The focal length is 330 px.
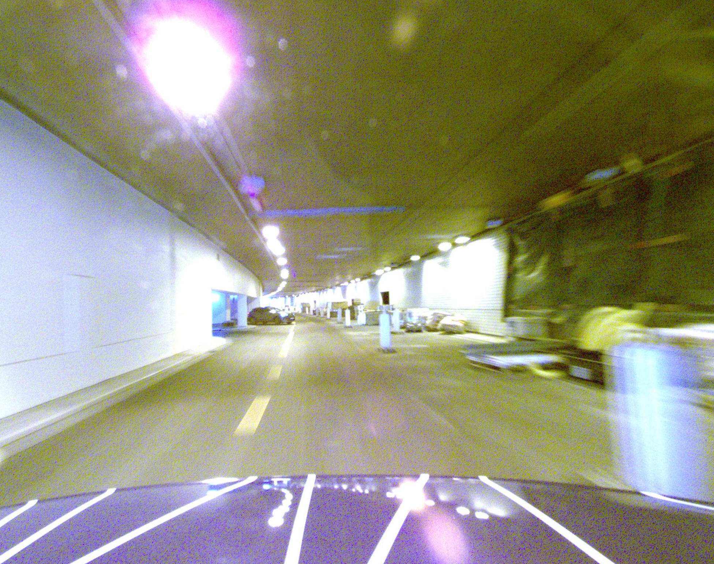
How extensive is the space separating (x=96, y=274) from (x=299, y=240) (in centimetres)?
881

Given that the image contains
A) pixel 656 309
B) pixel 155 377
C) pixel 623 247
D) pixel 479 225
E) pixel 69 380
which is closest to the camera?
pixel 69 380

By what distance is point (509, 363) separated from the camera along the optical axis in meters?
7.38

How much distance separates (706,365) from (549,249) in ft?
19.9

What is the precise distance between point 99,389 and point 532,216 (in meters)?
13.3

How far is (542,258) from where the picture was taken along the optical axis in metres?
11.7

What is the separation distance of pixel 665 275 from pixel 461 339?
7146mm

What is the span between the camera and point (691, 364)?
19.8 feet

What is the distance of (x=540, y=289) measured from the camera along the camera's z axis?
1155cm

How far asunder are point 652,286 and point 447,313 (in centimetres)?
1051

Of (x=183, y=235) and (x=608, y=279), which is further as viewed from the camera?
(x=183, y=235)

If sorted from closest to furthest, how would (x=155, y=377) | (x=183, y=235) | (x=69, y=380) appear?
(x=69, y=380) < (x=155, y=377) < (x=183, y=235)

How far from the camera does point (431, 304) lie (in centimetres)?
2094

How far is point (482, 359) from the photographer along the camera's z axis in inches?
296

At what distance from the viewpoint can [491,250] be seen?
14.7 metres

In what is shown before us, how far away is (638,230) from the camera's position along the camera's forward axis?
8702 millimetres

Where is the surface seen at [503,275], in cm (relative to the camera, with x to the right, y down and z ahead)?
(549, -20, 1382)

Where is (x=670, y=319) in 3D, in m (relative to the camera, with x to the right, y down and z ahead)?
(6.40, 0.83, 7.87)

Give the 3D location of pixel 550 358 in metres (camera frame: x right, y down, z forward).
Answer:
(3.97, 1.63, 7.52)

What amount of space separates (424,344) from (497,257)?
15.1 feet

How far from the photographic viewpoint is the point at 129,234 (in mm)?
7244

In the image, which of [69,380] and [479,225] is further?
[479,225]

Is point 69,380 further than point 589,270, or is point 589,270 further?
point 589,270
